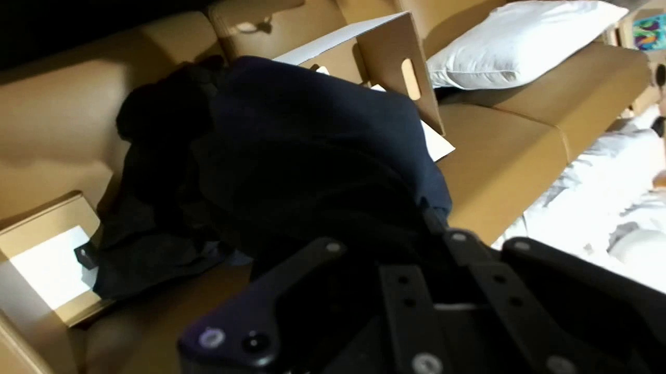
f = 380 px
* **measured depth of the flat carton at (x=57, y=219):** 72.1 cm
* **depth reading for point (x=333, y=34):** 96.6 cm
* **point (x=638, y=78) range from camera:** 114.3 cm
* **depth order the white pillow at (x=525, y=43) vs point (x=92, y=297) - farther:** The white pillow at (x=525, y=43)
